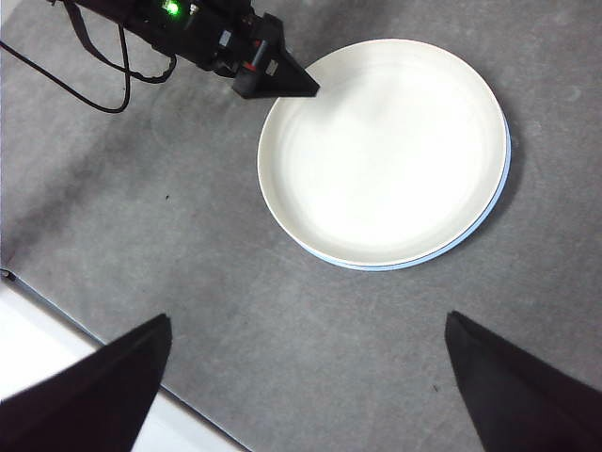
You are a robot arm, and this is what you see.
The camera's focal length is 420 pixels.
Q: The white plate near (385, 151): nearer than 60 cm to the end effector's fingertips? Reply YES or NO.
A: YES.
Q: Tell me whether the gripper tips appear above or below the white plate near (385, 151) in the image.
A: Below.
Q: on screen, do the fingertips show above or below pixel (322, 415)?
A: Above.
